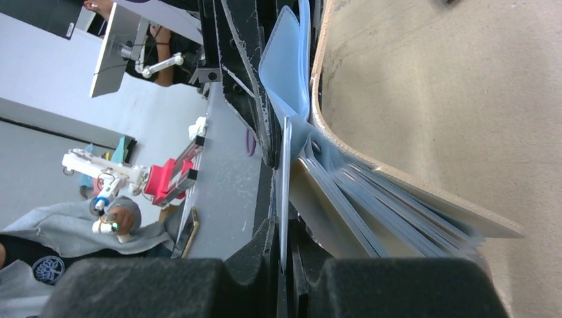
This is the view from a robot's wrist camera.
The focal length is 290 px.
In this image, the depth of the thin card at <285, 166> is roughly 11.9 cm.
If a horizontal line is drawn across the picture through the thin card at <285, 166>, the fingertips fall below it.
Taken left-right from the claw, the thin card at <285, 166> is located 0.2 cm to the right.
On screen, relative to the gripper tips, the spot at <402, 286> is lower.
